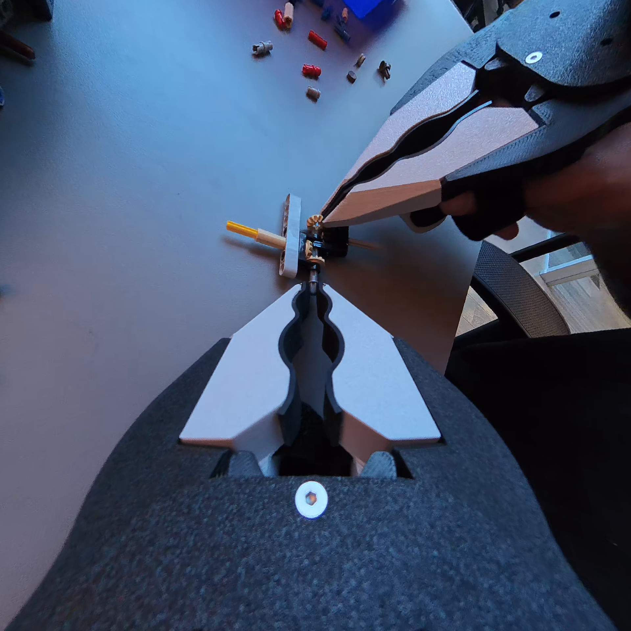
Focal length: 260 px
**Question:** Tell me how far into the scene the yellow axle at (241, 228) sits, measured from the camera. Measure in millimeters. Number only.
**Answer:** 138

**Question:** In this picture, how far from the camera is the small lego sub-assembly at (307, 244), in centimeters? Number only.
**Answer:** 15.4

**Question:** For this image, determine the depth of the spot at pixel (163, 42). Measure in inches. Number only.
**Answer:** 6.0

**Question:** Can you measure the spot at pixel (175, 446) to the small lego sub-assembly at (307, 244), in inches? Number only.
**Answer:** 4.7

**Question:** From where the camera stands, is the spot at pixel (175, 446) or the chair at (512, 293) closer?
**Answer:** spot at pixel (175, 446)

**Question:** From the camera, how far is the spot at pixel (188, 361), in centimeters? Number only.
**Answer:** 12.1

